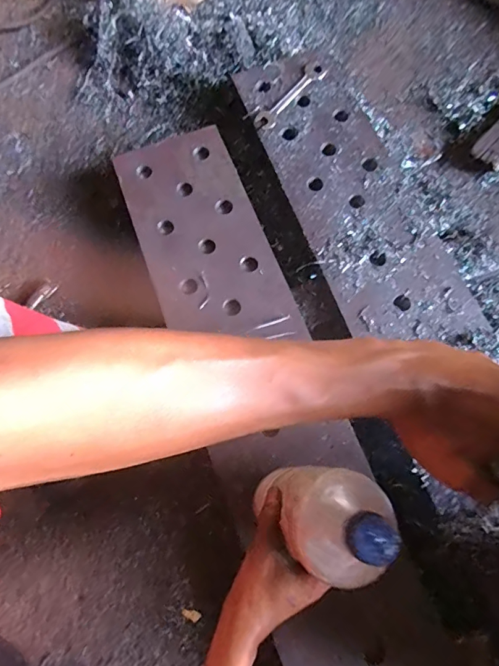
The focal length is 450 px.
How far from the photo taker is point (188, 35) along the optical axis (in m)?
0.864

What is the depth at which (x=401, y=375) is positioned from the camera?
0.277 m

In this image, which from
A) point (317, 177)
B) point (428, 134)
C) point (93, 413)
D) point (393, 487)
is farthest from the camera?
point (428, 134)

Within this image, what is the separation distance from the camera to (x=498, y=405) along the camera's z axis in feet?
0.904

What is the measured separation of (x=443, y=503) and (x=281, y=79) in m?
0.729

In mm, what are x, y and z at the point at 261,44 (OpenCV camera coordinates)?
(23, -545, 852)

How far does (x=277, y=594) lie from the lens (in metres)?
0.414

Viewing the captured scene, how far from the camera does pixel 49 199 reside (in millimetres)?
833

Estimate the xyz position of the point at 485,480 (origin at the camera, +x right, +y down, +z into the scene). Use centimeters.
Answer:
(15.0, 9.4, 28.8)

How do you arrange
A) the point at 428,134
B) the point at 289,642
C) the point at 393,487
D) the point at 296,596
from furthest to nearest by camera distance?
the point at 428,134, the point at 393,487, the point at 289,642, the point at 296,596

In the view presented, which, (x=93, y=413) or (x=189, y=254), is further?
(x=189, y=254)

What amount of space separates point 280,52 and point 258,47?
1.90 inches

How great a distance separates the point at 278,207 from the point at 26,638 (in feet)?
2.503

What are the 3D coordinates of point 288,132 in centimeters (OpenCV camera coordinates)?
(6.7, -34.1, 76.8)

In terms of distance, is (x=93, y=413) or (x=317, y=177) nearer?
(x=93, y=413)

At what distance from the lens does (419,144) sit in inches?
33.91

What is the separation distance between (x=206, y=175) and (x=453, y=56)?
599 millimetres

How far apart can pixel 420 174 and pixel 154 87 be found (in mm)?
537

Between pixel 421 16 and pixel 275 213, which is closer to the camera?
pixel 275 213

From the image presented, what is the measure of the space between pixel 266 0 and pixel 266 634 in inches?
43.57

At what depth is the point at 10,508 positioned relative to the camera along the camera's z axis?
0.651 metres

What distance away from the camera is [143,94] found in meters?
0.880

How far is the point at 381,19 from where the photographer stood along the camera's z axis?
3.114 feet
